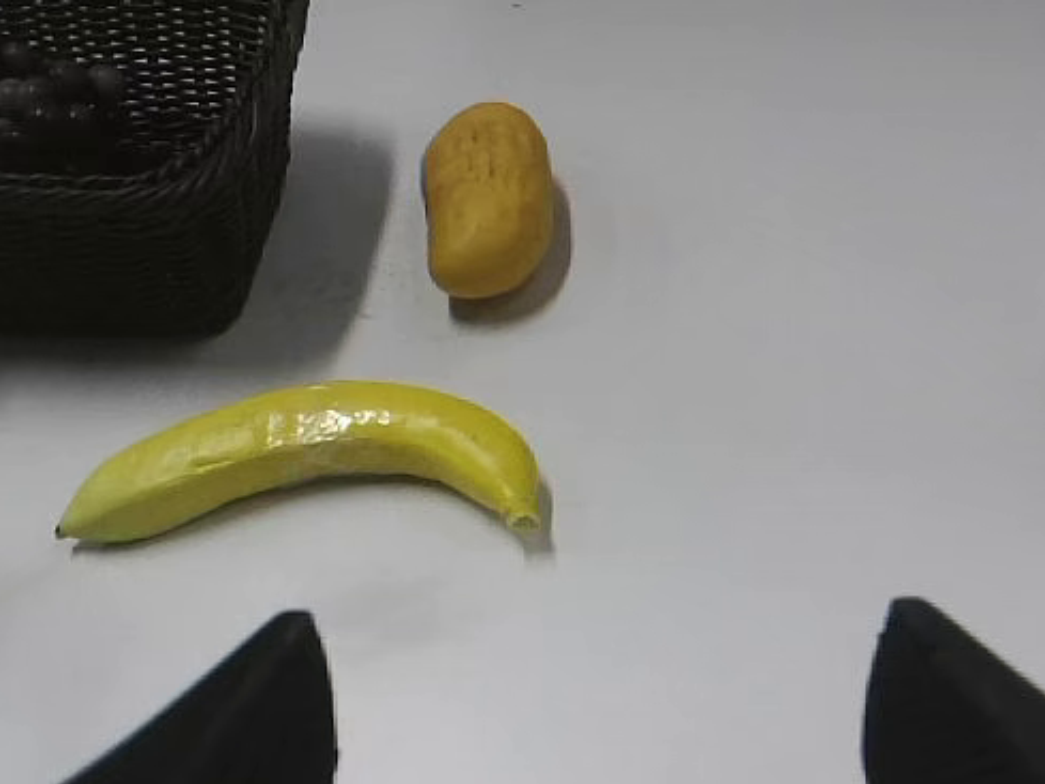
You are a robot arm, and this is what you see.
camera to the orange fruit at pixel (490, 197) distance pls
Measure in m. 0.485 m
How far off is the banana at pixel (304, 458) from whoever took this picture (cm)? 41.9 cm
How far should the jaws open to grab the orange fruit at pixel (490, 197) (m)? 0.062 m
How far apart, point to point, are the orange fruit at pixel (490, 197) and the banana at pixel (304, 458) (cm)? 15.3 cm
